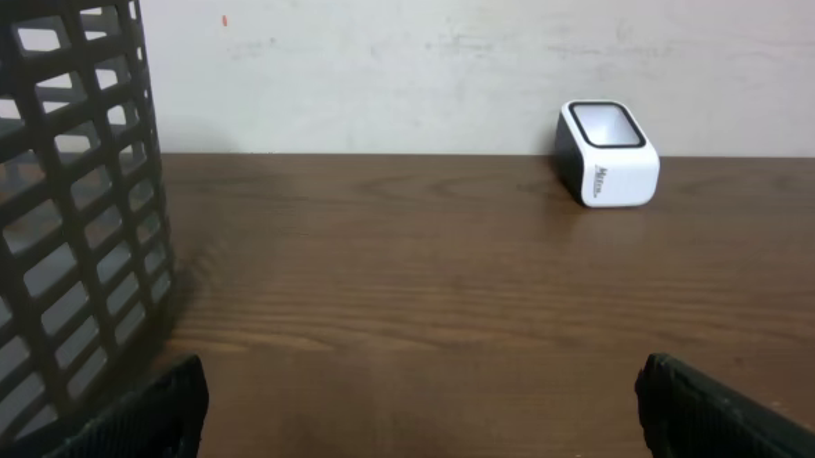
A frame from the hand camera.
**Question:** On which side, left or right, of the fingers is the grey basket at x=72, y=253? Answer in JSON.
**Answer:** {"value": "left"}

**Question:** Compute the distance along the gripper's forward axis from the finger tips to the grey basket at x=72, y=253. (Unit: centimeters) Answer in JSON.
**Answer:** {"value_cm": 11.1}

